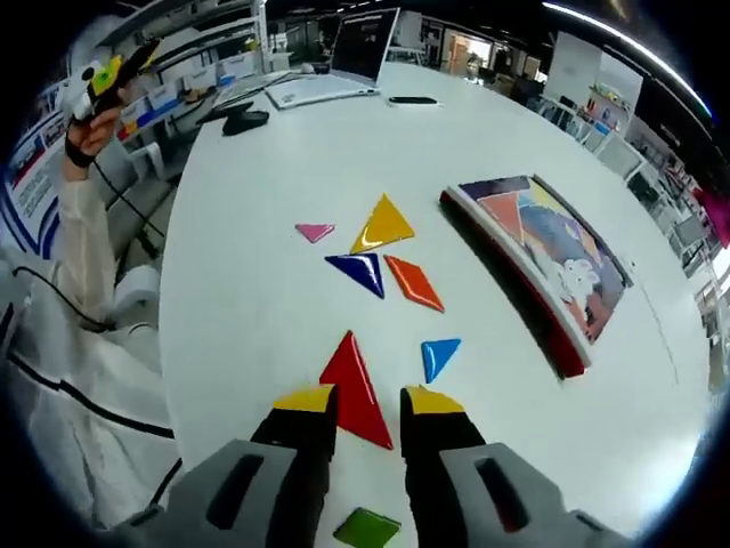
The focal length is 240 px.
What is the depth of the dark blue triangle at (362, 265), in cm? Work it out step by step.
Actual size ≈ 2.5 cm
Edges: (353, 279), (371, 253)
Size in the image = √((371 - 353)² + (279 - 253)²) = 32 px
Distance = focal length × actual size / size in the image = 240 × 2.5 / 32 = 18.8 cm
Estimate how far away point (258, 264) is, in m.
0.183
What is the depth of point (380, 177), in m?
0.251
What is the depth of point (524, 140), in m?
0.372
